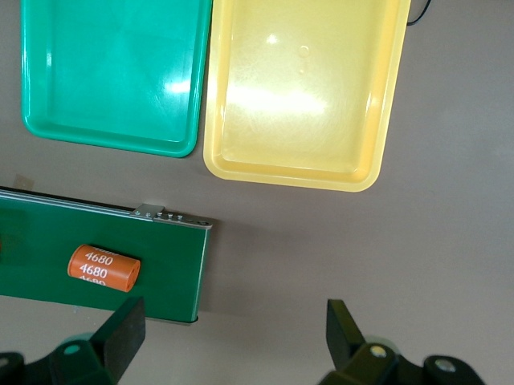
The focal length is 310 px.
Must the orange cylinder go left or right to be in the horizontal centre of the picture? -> Right
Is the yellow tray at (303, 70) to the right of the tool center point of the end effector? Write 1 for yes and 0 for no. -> 1
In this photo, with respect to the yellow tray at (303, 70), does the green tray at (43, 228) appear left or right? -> Left
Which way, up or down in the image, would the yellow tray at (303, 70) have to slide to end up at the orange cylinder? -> Down
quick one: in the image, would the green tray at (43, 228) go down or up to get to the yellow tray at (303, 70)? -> Up
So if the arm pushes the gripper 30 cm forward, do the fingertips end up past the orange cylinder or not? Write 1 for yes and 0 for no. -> 1
